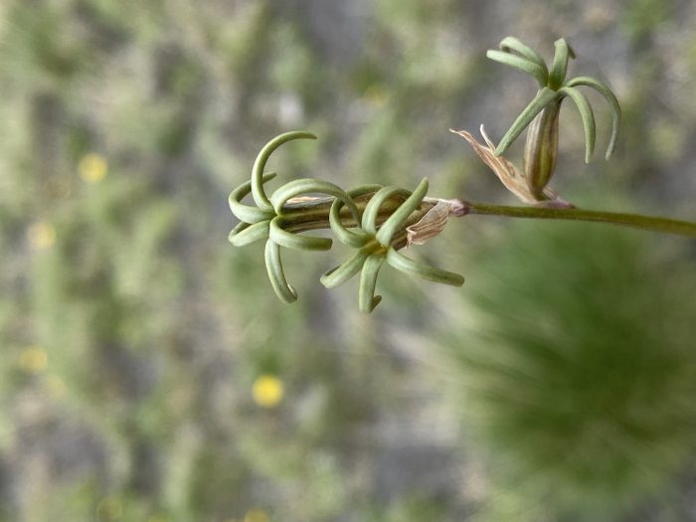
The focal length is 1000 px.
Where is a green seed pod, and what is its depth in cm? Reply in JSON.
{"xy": [542, 149], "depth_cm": 13.5}
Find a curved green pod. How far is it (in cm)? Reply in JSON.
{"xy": [310, 189], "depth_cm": 11.8}
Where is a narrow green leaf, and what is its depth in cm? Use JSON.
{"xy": [609, 100], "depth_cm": 12.2}
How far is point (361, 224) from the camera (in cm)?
12.0
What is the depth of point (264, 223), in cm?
12.3
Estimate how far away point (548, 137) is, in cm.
13.6
